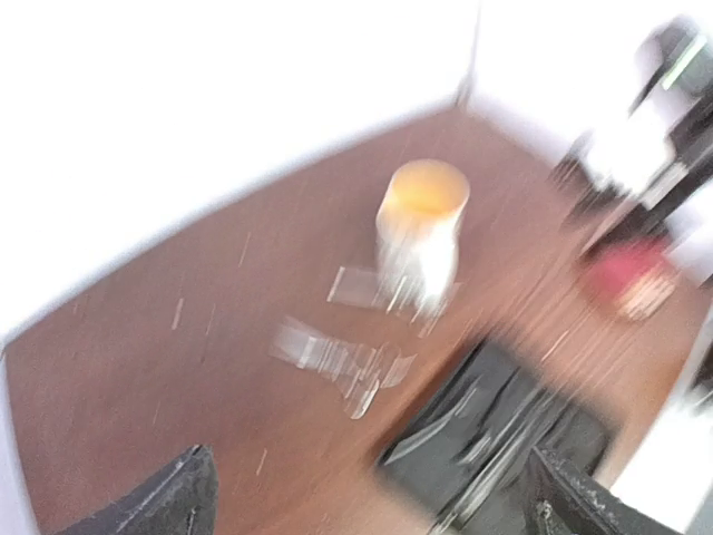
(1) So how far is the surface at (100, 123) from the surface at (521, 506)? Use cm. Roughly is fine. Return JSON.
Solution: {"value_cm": 72}
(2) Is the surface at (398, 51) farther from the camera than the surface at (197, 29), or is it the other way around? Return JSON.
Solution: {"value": "surface at (398, 51)"}
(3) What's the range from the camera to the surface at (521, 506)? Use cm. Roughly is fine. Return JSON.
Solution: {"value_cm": 33}
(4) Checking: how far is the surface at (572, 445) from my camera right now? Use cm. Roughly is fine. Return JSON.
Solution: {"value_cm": 36}
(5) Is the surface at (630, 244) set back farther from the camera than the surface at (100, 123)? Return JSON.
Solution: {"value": false}
